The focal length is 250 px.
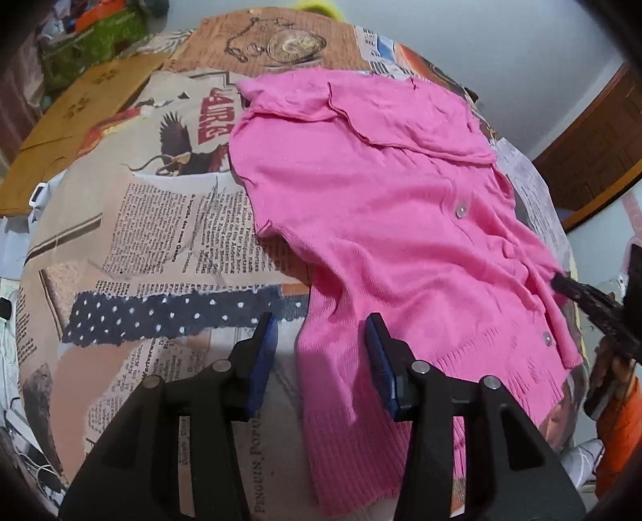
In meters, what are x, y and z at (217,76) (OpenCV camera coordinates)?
(-0.186, -0.323, 0.318)

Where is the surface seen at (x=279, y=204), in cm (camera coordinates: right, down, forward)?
(-2.9, -3.7, 16.4)

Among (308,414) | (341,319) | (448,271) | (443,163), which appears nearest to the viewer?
(308,414)

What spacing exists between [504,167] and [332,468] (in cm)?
43.3

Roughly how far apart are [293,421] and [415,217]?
156 millimetres

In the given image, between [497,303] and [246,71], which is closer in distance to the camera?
[497,303]

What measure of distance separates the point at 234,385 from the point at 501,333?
0.15m

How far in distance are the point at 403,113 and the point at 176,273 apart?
0.27 meters

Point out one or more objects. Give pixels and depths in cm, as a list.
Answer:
- newspaper-print bedspread (160, 224): 15.6 cm
- pink button-up cardigan (377, 208): 17.4 cm

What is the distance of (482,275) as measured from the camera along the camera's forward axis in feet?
0.50

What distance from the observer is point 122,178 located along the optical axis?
0.516 feet

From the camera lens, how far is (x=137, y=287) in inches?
5.01

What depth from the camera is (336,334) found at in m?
0.12

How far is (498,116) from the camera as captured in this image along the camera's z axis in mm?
1318

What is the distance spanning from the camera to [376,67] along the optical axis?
0.38m

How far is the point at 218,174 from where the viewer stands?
0.18 metres

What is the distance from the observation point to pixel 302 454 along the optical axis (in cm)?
8.4
